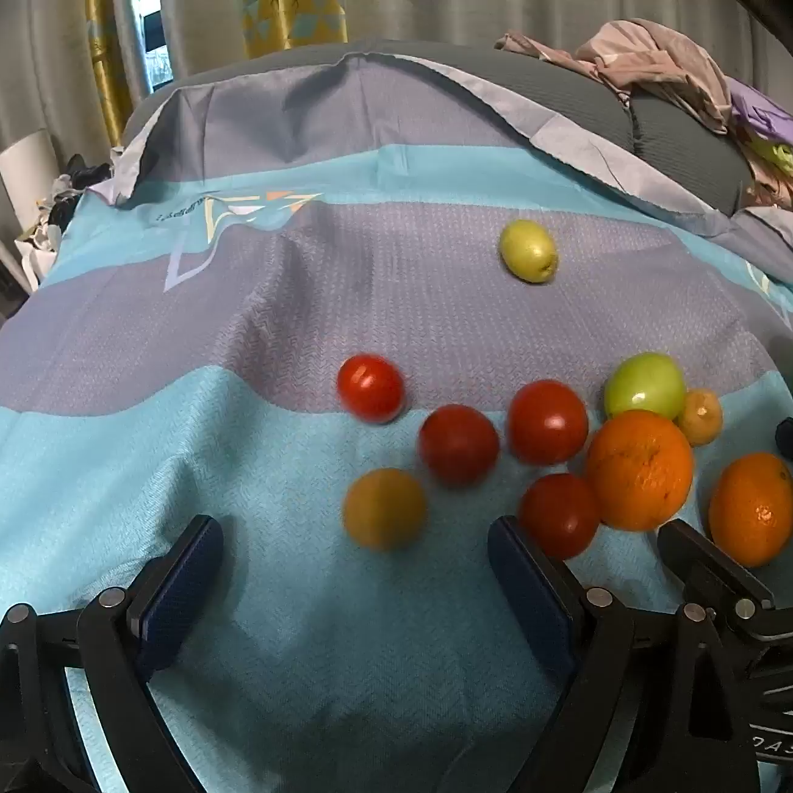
How much distance separates the camera from the red fruit @ 456,438? (Unit: centimeters) Answer in a sentence.
That's 12.0 cm.
check: width of the red fruit @ 456,438 < 1 cm?
Nope.
Which is the more distant of the green apple @ 649,381 and the yellow-green fruit @ 527,249? Answer in a sentence.
The farther one is the yellow-green fruit.
